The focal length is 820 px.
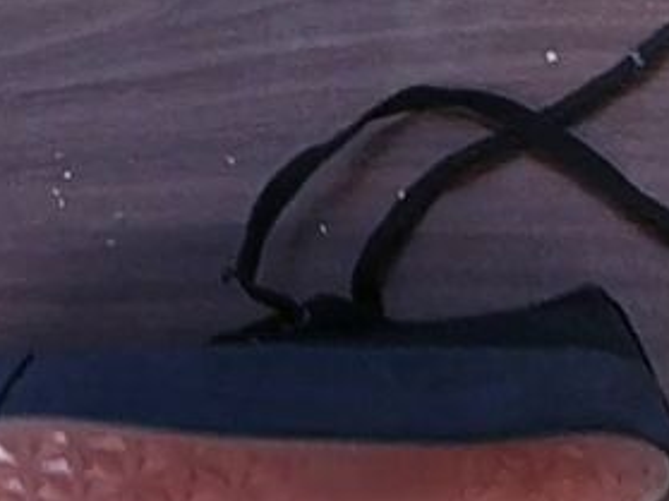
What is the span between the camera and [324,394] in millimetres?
190

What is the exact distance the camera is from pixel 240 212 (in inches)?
11.79

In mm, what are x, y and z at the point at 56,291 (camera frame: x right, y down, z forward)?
(-105, 14, 295)

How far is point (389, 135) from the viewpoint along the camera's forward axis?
1.004 feet

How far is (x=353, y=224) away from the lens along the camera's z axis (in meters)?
0.292

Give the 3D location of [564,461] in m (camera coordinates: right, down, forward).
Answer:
(0.057, 0.051, 0.190)

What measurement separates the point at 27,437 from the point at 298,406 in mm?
67

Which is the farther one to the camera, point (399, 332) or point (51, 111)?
point (51, 111)

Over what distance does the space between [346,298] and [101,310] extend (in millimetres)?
90

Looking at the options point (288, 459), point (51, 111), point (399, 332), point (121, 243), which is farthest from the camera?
point (51, 111)

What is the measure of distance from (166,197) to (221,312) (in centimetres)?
5.5

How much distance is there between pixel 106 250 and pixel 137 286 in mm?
21

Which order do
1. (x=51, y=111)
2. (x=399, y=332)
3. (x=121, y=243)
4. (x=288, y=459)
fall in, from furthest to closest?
(x=51, y=111) → (x=121, y=243) → (x=399, y=332) → (x=288, y=459)

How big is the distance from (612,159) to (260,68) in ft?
0.474

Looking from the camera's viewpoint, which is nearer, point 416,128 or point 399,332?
point 399,332

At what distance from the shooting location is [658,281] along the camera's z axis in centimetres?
26.8

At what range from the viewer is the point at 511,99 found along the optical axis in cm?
30.7

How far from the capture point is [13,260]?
0.304 metres

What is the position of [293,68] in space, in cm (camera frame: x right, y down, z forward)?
(-1.6, -7.4, 32.7)

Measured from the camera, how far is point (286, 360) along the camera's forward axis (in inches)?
7.70

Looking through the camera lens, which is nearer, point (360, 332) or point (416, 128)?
point (360, 332)

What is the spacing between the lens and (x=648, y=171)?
28.7cm

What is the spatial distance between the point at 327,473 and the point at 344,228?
0.118 m
